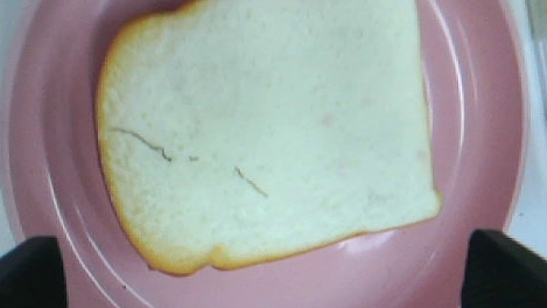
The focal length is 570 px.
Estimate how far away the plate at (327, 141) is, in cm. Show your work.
True size ≈ 20.5 cm
Endpoints: (1, 141), (523, 141)
Size in pixels = 523 − 1 = 522 px
Depth = focal length × true size / size in pixels = 570 × 20.5 / 522 = 22.4 cm
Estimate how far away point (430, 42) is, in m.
0.24
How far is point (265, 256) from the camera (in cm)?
22.1
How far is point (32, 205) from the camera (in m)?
0.20
